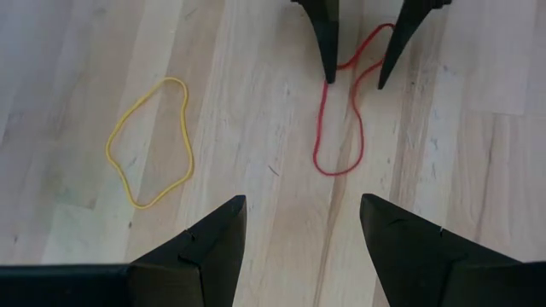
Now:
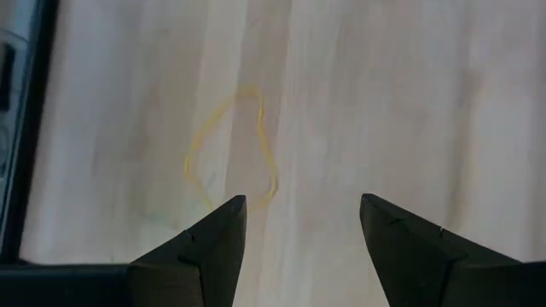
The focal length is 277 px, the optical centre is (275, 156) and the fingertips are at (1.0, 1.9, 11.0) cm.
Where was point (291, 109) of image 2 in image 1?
[212, 102]
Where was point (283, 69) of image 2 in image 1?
[209, 64]
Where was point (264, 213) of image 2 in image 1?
[179, 196]
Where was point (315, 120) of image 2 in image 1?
[232, 113]
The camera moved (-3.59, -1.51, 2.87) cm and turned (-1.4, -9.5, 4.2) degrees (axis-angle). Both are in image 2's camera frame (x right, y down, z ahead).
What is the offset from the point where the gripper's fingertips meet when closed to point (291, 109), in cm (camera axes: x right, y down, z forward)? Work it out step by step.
Match in image 1: (212, 102)
Lens distortion: small
Corrected for the turn = (212, 102) rotated by (1.4, 9.5, -4.2) degrees = (255, 99)
Shift in x = 255 - 291 = -36 px
Pixels from centre = 255 - 275 = -20 px
Depth = (focal length * move right - pixels from centre * move ahead) / shift = (277 * (-3.59) - (-20) * 2.87) / (-36) = (-994.43 - (-57.4)) / (-36) = -937.03 / (-36) = 26.0 cm
Right of the camera = (x - centre x) * depth / focal length = (291 - 275) * 26.0 / 277 = 1.5 cm
Down from the camera = (y - centre y) * depth / focal length = (109 - 156) * 26.0 / 277 = -4.4 cm
From the fingertips = (right, down, depth) - fingertips = (1.5, -4.4, 26.0) - (1.0, 1.9, 11.0) = (0.5, -6.3, 15.0) cm
Between the fingers? no
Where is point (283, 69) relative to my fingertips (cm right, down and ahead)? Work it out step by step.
Match in image 1: (209, 64)
Lens distortion: small
Corrected for the turn = (209, 64) rotated by (1.4, 9.5, -4.2) degrees = (249, 62)
Shift in x = 249 - 283 = -34 px
Pixels from centre = 249 - 275 = -26 px
Depth = (focal length * move right - pixels from centre * move ahead) / shift = (277 * (-3.59) - (-26) * 2.87) / (-34) = (-994.43 - (-74.62)) / (-34) = -919.81 / (-34) = 27.1 cm
Right of the camera = (x - centre x) * depth / focal length = (283 - 275) * 27.1 / 277 = 0.8 cm
Down from the camera = (y - centre y) * depth / focal length = (69 - 156) * 27.1 / 277 = -8.5 cm
From the fingertips = (right, down, depth) - fingertips = (0.8, -8.5, 27.1) - (1.0, 1.9, 11.0) = (-0.2, -10.4, 16.1) cm
Between the fingers? no
